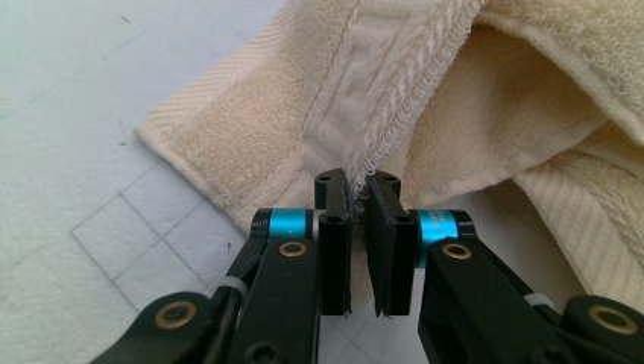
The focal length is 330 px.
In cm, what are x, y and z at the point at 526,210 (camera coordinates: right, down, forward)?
(7.9, 1.1, 12.6)

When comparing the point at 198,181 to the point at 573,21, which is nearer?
the point at 573,21

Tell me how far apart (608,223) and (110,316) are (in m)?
0.16

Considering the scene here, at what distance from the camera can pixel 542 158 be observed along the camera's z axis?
108 millimetres

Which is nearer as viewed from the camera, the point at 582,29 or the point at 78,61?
the point at 582,29

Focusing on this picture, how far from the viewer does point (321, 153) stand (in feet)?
0.38

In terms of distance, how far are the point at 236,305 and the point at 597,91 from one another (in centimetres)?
10.7

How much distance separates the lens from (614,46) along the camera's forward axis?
87mm

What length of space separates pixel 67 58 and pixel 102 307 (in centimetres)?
10.6

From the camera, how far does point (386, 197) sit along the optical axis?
0.283ft

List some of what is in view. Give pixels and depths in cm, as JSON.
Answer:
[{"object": "towel", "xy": [492, 97], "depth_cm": 12.1}]

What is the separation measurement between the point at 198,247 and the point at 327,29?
97 millimetres

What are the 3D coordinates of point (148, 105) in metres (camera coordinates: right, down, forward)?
(-0.071, -0.032, 0.134)

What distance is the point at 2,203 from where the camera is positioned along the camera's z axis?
0.12 metres

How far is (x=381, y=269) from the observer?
0.08 m

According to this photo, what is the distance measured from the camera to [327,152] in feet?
0.38

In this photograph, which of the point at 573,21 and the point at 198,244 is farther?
the point at 198,244

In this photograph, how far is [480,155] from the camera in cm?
11.8
